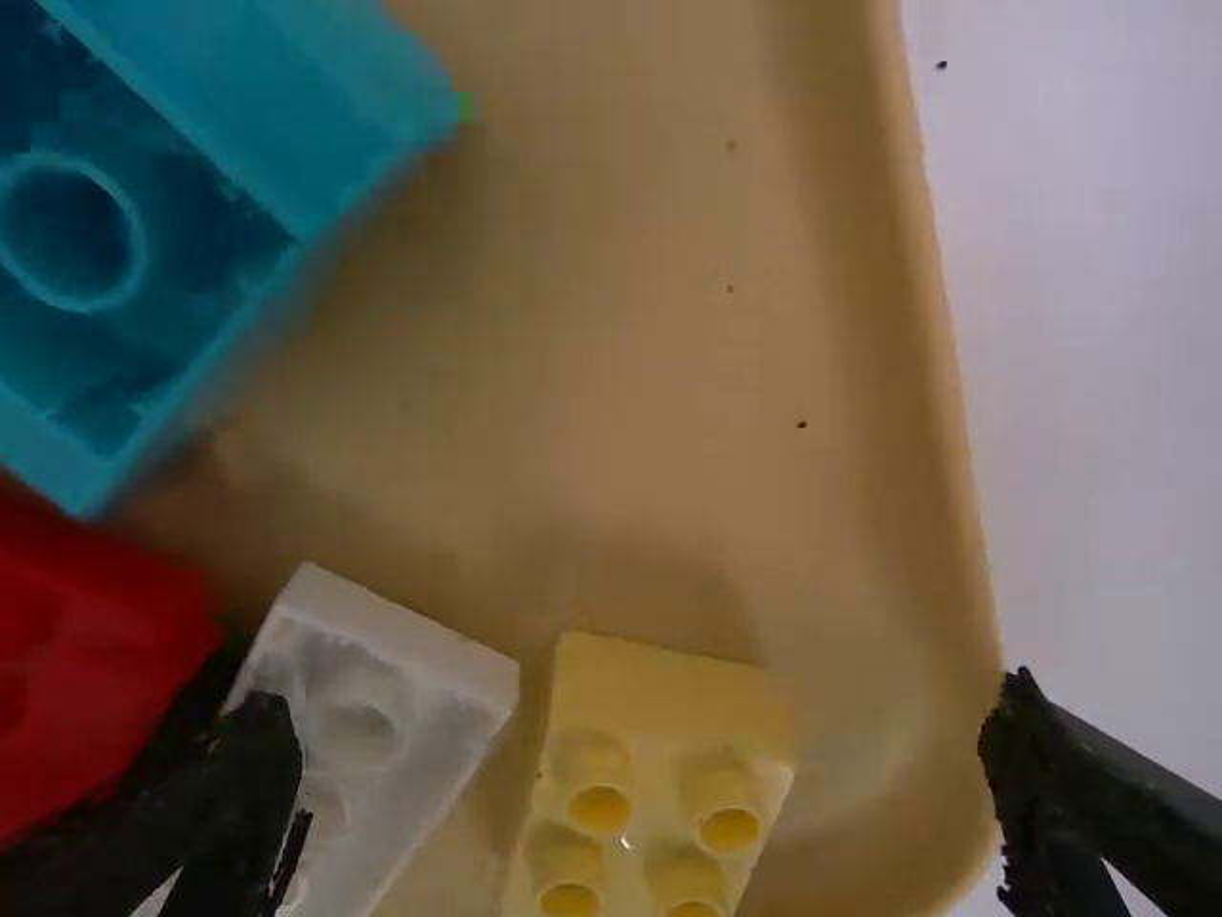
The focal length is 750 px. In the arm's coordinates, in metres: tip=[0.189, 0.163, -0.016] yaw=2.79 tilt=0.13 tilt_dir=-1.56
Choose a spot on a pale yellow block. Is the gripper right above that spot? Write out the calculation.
Pale yellow block: at (661, 774)
Where the gripper would land: (631, 736)
Gap right in the image: about 0.004 m
Gap up in the image: about -0.005 m
Image right, in the arm's axes = (cos(yaw), sin(yaw)) = (cos(2.79), sin(2.79)) = (-0.939, 0.344)
Image up, in the arm's axes = (-sin(yaw), cos(yaw)) = (-0.344, -0.939)
Move = gap right * image right + gap up * image up = 0.004 * (-0.939, 0.344) + (-0.005) * (-0.344, -0.939) = (-0.002, 0.006) m
Goal = tip + move = (0.189, 0.163) + (-0.002, 0.006) = (0.187, 0.169) m
Length of the move = sqrt((-0.002)^2 + 0.006^2) = 0.006 m
Lined up (within 0.02 m)? 0.006 < 0.02, so yes
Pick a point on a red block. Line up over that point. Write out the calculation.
Red block: at (88, 658)
Where the gripper would land: (631, 736)
Gap right in the image: about -0.062 m
Gap up in the image: about 0.016 m
Image right, in the arm's axes = (cos(yaw), sin(yaw)) = (cos(2.79), sin(2.79)) = (-0.939, 0.344)
Image up, in the arm's axes = (-sin(yaw), cos(yaw)) = (-0.344, -0.939)
Move = gap right * image right + gap up * image up = -0.062 * (-0.939, 0.344) + 0.016 * (-0.344, -0.939) = (0.053, -0.036) m
Goal = tip + move = (0.189, 0.163) + (0.053, -0.036) = (0.242, 0.127) m
Length of the move = sqrt(0.053^2 + (-0.036)^2) = 0.064 m
Already lined up (within 0.02 m)? 0.064 >= 0.02, so no
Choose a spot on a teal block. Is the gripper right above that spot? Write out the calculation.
Teal block: at (191, 190)
Where the gripper would land: (631, 736)
Gap right in the image: about -0.040 m
Gap up in the image: about 0.065 m
Image right, in the arm's axes = (cos(yaw), sin(yaw)) = (cos(2.79), sin(2.79)) = (-0.939, 0.344)
Image up, in the arm's axes = (-sin(yaw), cos(yaw)) = (-0.344, -0.939)
Move = gap right * image right + gap up * image up = -0.040 * (-0.939, 0.344) + 0.065 * (-0.344, -0.939) = (0.015, -0.075) m
Goal = tip + move = (0.189, 0.163) + (0.015, -0.075) = (0.204, 0.088) m
Length of the move = sqrt(0.015^2 + (-0.075)^2) = 0.076 m
Lined up (within 0.02 m)? 0.076 >= 0.02, so no
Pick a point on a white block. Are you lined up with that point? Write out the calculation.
White block: at (363, 734)
Where the gripper would land: (631, 736)
Gap right in the image: about -0.035 m
Gap up in the image: about 0.000 m
Image right, in the arm's axes = (cos(yaw), sin(yaw)) = (cos(2.79), sin(2.79)) = (-0.939, 0.344)
Image up, in the arm's axes = (-sin(yaw), cos(yaw)) = (-0.344, -0.939)
Move = gap right * image right + gap up * image up = -0.035 * (-0.939, 0.344) + 0.000 * (-0.344, -0.939) = (0.033, -0.012) m
Goal = tip + move = (0.189, 0.163) + (0.033, -0.012) = (0.222, 0.151) m
Length of the move = sqrt(0.033^2 + (-0.012)^2) = 0.035 m
Lined up (within 0.02 m)? 0.035 >= 0.02, so no
